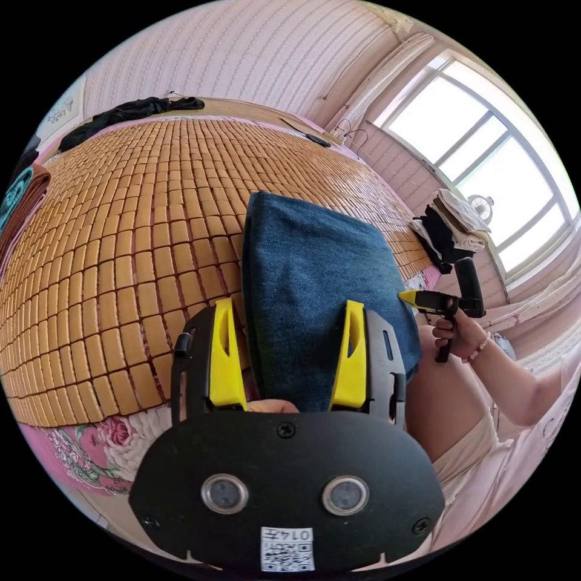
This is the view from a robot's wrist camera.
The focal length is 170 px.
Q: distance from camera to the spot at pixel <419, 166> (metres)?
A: About 1.133 metres from the camera.
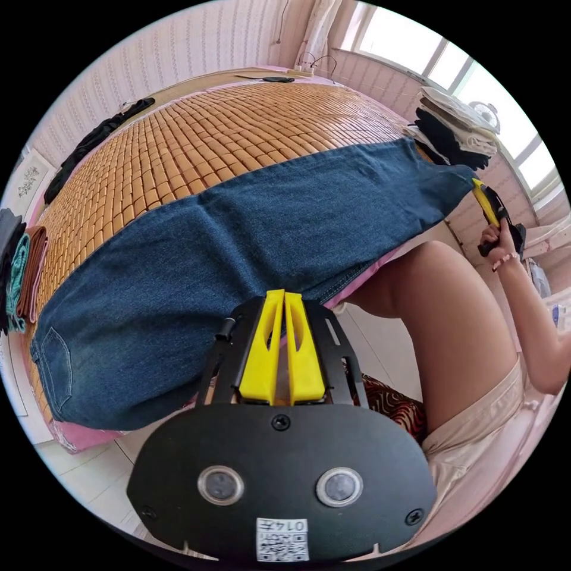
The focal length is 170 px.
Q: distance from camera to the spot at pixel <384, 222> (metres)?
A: About 0.249 metres from the camera.
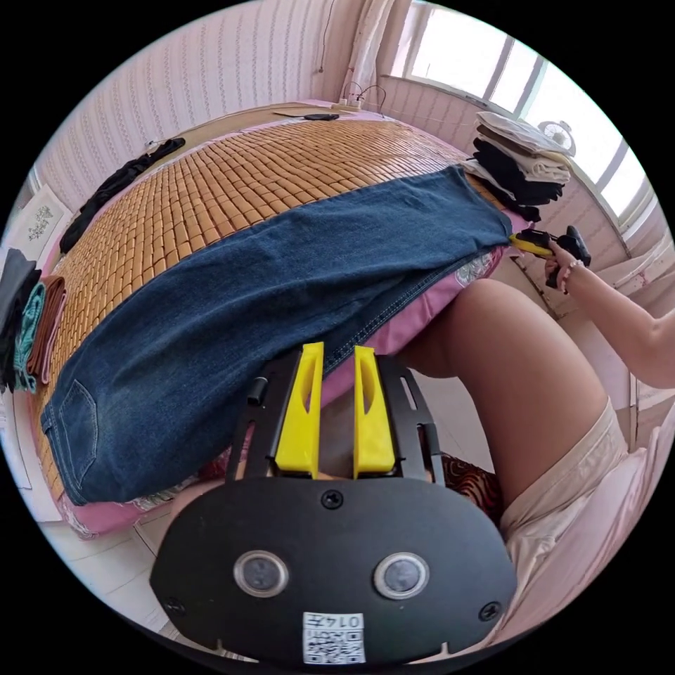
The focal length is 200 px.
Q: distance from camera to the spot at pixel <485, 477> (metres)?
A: About 0.209 metres from the camera.
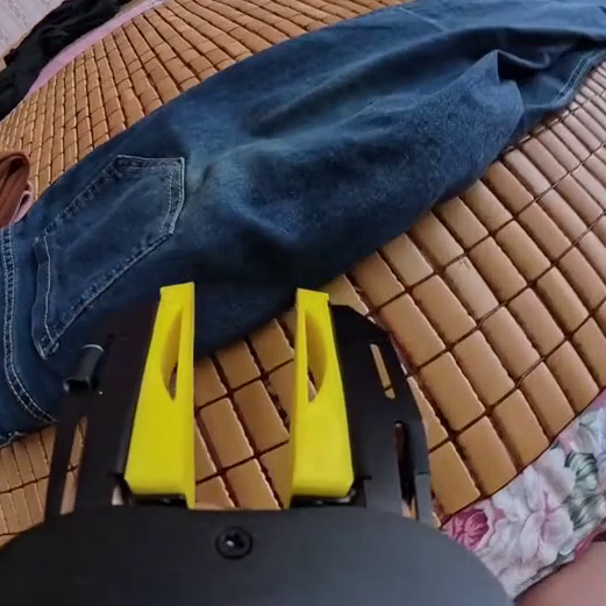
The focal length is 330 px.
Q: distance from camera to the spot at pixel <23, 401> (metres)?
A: About 0.186 metres from the camera.
